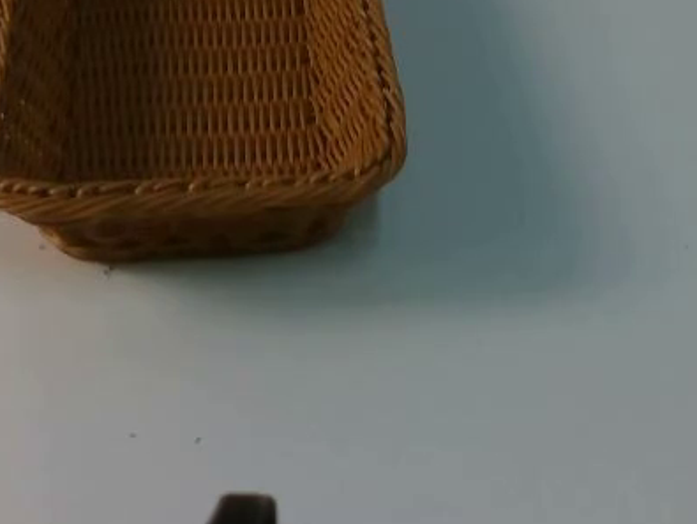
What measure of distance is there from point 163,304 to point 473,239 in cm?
15.5

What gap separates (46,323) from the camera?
0.486m

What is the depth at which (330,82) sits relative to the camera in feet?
1.889

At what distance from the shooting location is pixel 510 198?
1.808 ft

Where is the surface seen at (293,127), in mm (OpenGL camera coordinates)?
(-29, 72, -573)

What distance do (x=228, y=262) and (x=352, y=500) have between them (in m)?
0.141

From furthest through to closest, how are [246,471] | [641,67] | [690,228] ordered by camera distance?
[641,67]
[690,228]
[246,471]

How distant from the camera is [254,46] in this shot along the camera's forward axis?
2.033ft

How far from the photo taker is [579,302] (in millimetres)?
506

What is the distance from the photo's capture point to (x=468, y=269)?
517mm

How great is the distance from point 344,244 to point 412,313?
5.3cm

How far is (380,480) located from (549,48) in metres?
0.309

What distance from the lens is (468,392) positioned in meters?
0.469

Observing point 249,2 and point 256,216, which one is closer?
point 256,216

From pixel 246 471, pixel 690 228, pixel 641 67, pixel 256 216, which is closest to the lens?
pixel 246 471

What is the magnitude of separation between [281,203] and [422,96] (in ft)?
0.564

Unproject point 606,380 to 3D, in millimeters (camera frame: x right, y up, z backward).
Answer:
(113, -52, -476)

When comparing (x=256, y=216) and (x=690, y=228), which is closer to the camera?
(x=256, y=216)

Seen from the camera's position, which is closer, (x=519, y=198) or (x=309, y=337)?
(x=309, y=337)

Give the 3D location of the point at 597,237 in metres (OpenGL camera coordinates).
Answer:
(0.122, 0.012, -0.534)

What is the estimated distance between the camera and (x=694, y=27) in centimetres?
65.3

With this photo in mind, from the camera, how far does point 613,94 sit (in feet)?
2.000

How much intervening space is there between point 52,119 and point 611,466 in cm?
32.2
